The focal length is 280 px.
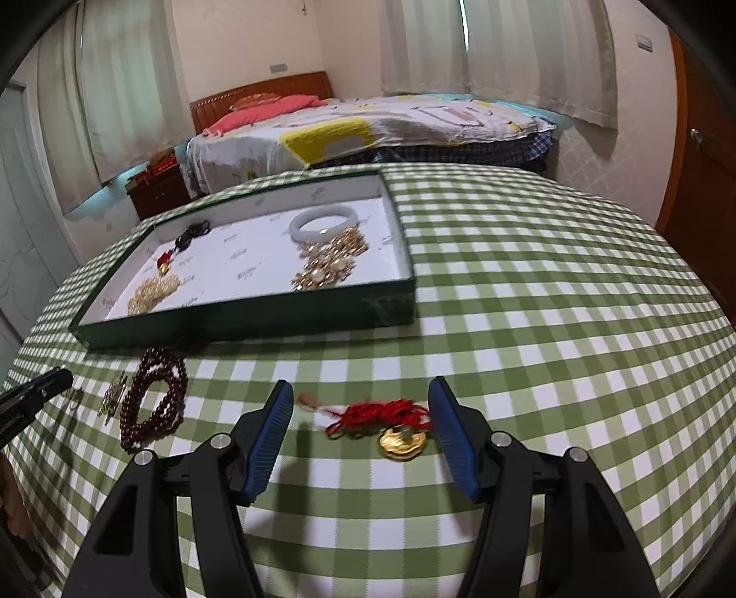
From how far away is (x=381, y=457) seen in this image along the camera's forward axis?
11.6 cm

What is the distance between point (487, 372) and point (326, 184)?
0.266 metres

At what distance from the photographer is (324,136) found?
0.510 meters

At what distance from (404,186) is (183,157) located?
233.9cm

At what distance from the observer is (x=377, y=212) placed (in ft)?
0.920

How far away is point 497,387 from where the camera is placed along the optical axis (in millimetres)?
132

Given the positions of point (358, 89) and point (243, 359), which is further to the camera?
point (358, 89)

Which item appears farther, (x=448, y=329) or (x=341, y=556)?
(x=448, y=329)

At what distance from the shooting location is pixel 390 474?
0.360 feet

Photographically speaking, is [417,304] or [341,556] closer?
[341,556]

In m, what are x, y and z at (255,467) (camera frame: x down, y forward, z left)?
(0.043, 0.068, 0.030)

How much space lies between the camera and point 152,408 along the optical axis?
14.3 centimetres

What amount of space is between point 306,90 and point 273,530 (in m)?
3.029

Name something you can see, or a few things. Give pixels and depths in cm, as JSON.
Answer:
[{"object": "red-corded gold pendant", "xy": [399, 443], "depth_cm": 11.6}]

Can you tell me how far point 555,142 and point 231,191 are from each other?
5.204 ft

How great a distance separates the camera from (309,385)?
0.148 metres

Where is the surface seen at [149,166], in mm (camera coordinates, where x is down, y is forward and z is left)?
(-1150, 1494, 1625)

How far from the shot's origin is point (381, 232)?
0.817ft
